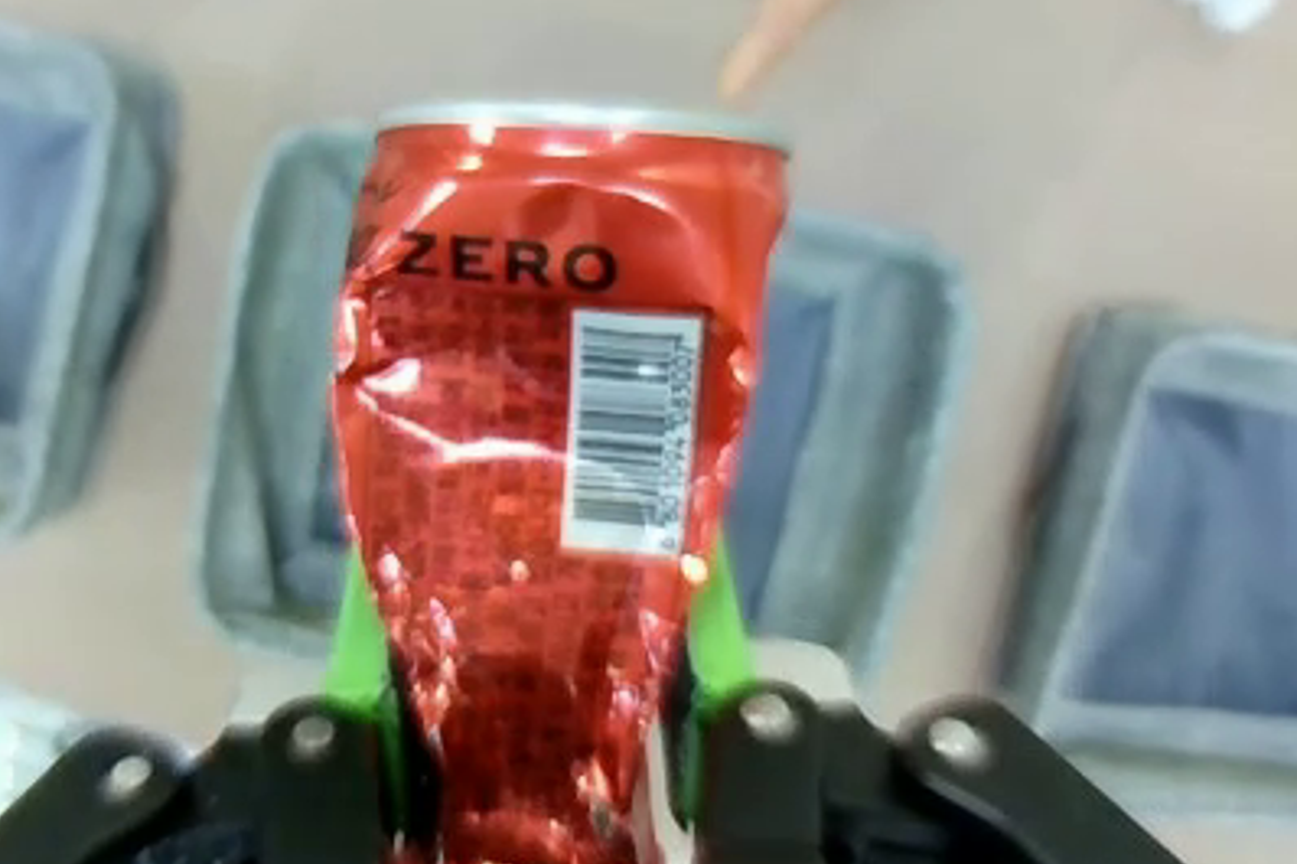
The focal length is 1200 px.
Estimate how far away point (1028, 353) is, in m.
0.515
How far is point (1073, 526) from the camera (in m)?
0.459
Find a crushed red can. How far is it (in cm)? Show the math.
Location: (552, 311)
Edge pixels: (347, 505), (704, 562)
Size in pixels = sqrt((704 - 347)**2 + (562 - 505)**2) = 362 px
Actual size ~ 3.7 cm
Distance = focal length * actual size / size in pixels = 1200 * 3.7 / 362 = 12.3 cm
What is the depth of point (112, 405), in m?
0.550
